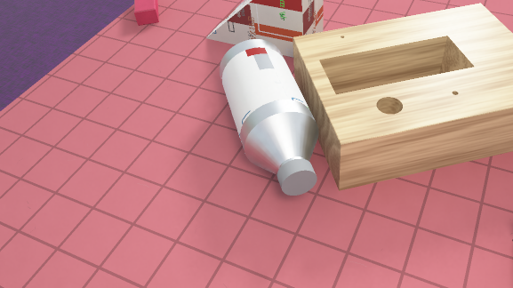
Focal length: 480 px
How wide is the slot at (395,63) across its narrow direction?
5 centimetres
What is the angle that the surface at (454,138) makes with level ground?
90°
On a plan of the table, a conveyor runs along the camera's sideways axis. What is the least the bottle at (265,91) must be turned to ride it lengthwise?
76°
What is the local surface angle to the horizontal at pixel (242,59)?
21°
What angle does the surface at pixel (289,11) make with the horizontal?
90°
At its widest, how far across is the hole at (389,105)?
2 centimetres
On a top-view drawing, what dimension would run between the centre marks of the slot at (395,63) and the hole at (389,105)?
6 centimetres
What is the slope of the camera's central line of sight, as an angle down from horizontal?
46°
